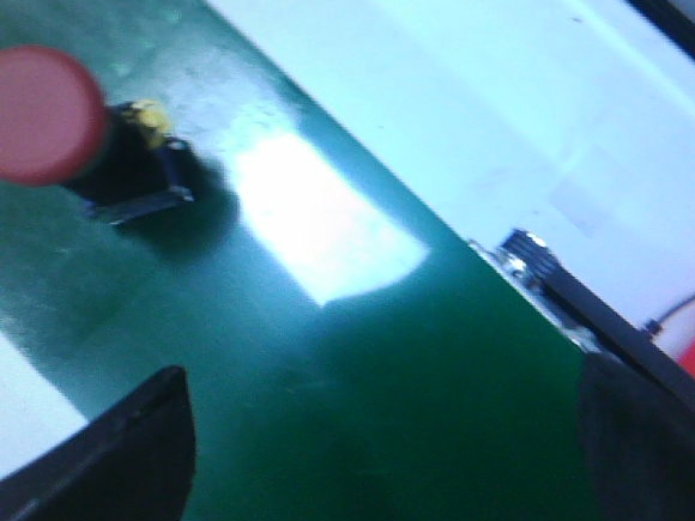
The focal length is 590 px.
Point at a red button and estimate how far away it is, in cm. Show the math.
Location: (52, 100)
Endpoints: (53, 49), (53, 183)
Size in pixels = 183 - 49 = 134 px
Real size ~ 3.2 cm
Distance = focal length * real size / size in pixels = 590 * 3.2 / 134 = 14.1 cm
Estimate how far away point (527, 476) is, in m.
0.22
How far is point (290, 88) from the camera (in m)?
0.23
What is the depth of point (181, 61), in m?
0.23
